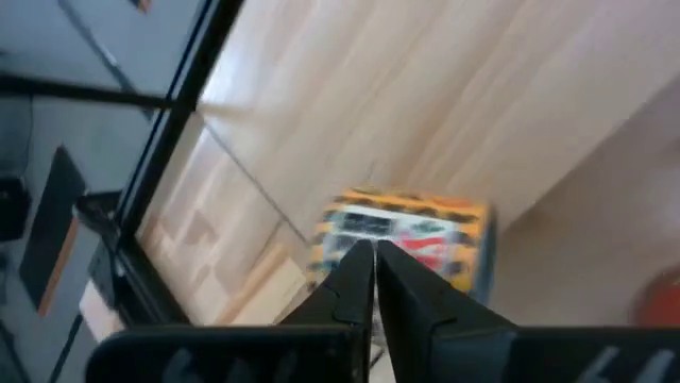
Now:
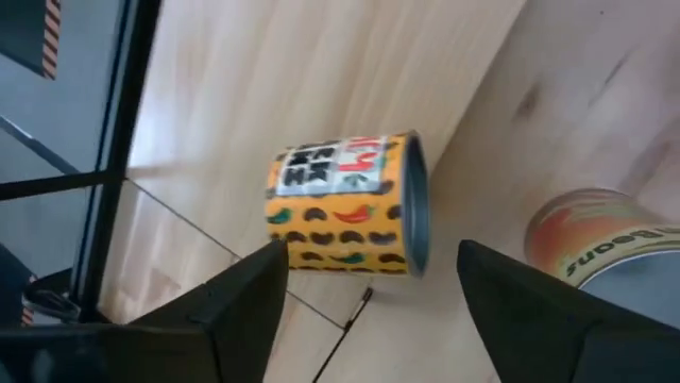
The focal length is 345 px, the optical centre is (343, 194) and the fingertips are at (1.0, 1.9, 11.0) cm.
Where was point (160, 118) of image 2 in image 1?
[244, 60]
